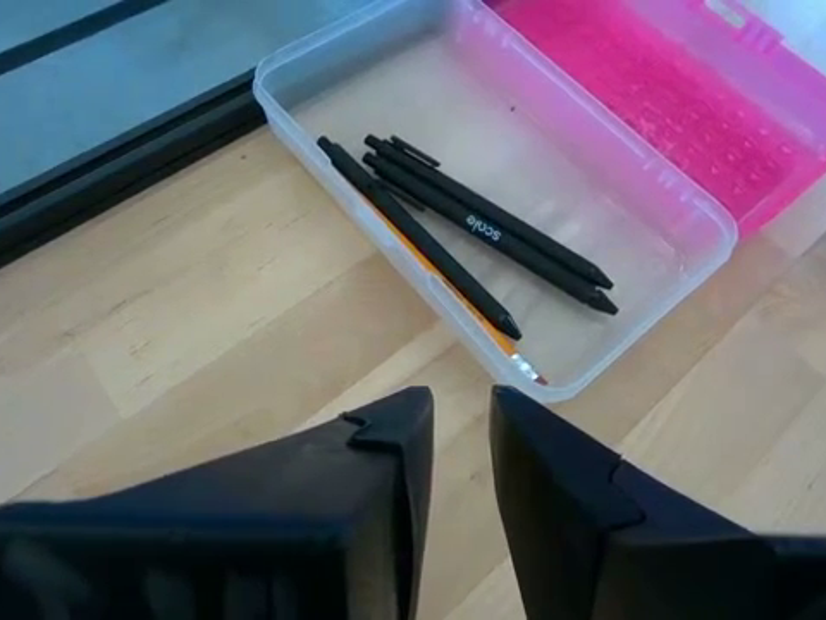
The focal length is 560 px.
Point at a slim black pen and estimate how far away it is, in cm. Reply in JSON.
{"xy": [419, 192], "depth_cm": 28.2}
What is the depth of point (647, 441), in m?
0.24
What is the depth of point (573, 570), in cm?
6.4
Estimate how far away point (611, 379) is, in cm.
25.6
